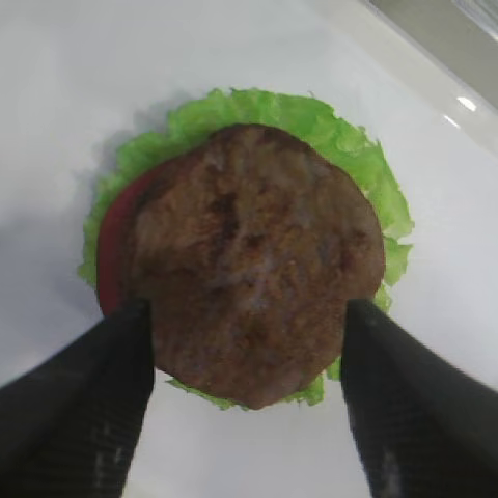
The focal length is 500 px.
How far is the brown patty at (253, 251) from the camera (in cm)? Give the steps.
Real size: about 8.9 cm
Opposite edges: (179, 379), (312, 150)
Size in pixels = sqrt((312 - 179)^2 + (379 - 150)^2) = 265 px
Distance from the camera = focal length * real size / size in pixels = 500 * 8.9 / 265 = 16.8 cm
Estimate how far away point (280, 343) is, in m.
0.172
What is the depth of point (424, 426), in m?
0.073
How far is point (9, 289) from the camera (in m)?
0.197
